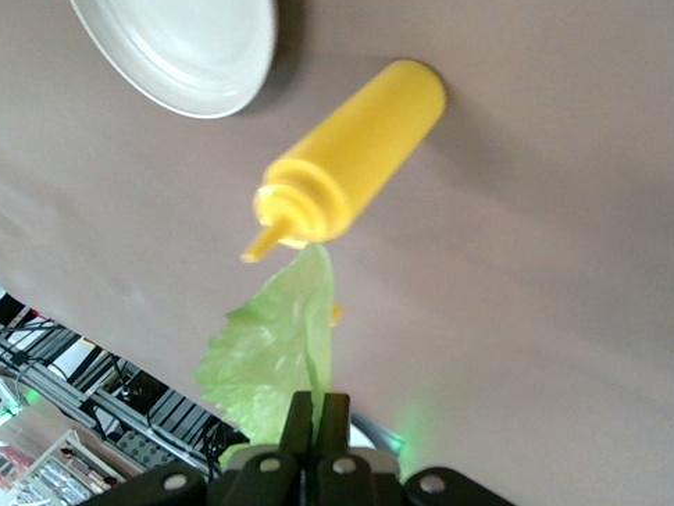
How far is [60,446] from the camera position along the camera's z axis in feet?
5.23

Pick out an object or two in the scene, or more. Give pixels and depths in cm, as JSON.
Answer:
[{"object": "yellow squeeze bottle", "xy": [356, 152], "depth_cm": 26.7}, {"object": "ruffled green lettuce leaf", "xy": [266, 346], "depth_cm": 15.6}]

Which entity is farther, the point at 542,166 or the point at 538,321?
the point at 538,321

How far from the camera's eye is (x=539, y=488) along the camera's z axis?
0.56 meters

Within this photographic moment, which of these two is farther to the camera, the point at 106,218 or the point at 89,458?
the point at 89,458

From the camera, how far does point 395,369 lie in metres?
0.55

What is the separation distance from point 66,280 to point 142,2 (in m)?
0.59

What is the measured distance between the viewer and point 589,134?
0.990 feet

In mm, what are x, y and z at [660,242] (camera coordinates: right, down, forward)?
(198, -6, 319)

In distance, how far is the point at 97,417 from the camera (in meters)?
1.57

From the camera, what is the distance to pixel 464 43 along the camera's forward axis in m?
0.31

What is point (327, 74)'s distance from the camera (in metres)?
0.37

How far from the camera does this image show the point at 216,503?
11.4 cm

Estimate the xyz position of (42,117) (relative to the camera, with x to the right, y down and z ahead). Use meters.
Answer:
(-0.329, -0.152, 0.605)

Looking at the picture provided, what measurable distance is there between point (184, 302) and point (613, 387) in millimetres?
508

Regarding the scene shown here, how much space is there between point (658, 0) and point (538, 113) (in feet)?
0.27

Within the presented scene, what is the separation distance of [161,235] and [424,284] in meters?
0.33

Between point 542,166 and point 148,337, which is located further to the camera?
point 148,337
